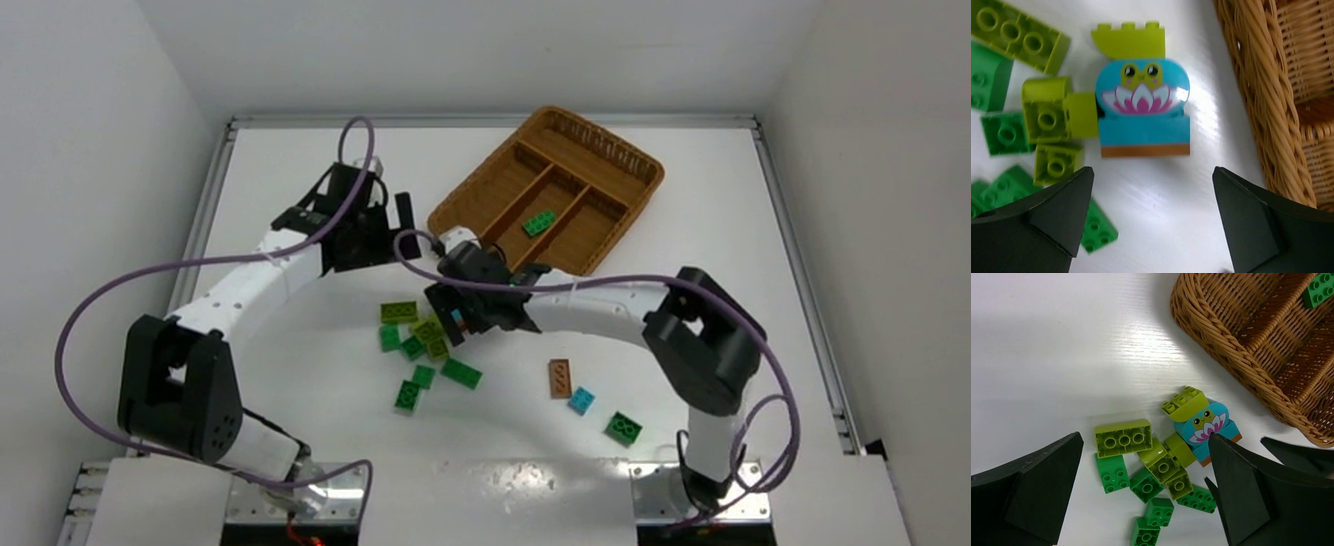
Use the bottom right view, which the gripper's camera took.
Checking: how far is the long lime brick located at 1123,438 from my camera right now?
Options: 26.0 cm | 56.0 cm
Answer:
26.0 cm
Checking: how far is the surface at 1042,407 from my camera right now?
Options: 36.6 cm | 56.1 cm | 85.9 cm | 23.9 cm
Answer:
23.9 cm
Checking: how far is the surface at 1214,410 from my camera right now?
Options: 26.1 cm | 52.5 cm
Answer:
26.1 cm
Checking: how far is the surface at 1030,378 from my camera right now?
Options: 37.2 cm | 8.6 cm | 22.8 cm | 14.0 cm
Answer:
22.8 cm
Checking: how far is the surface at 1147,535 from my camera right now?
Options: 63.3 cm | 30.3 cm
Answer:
30.3 cm
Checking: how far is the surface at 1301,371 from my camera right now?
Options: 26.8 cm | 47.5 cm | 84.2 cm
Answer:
26.8 cm
